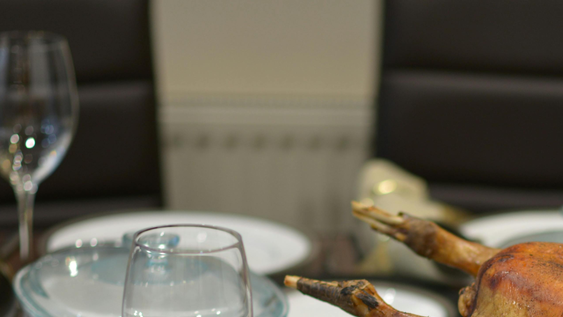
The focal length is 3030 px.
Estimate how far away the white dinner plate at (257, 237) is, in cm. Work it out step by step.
Endpoints: (59, 227), (311, 254)
Real size ~ 28.5 cm
Apparent size = sqrt((311 - 59)**2 + (254 - 227)**2) = 253 px
Distance = focal length * real size / apparent size = 3030 * 28.5 / 253 = 341.3 cm
